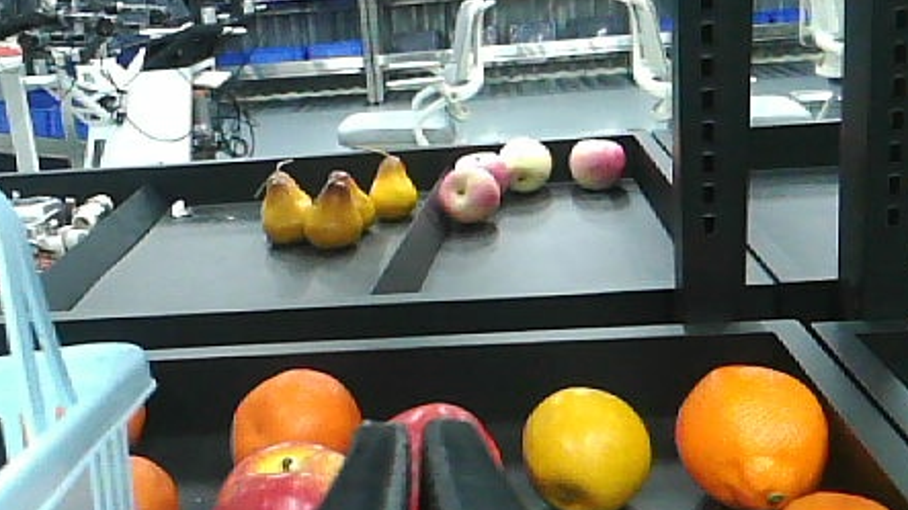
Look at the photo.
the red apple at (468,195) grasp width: 0.09 m
